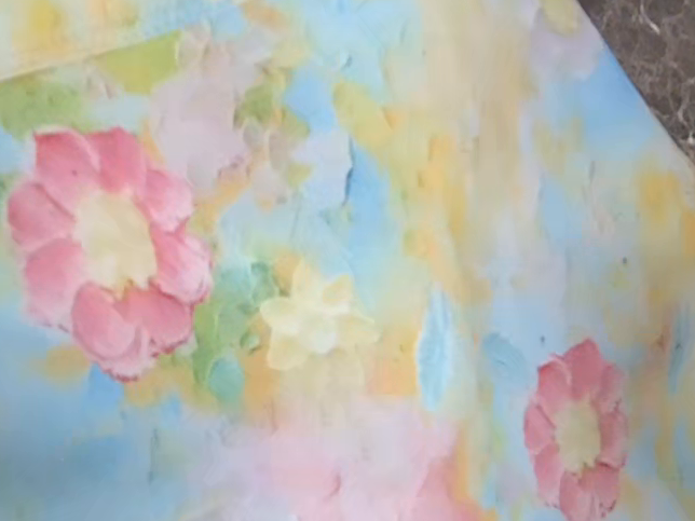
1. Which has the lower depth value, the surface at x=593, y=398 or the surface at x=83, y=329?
the surface at x=83, y=329
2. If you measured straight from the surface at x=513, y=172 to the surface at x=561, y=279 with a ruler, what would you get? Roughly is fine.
about 4cm
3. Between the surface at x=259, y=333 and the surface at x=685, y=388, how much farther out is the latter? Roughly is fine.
about 11cm
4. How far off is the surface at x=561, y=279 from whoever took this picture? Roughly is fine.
about 24cm
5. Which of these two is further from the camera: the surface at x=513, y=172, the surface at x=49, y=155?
the surface at x=513, y=172
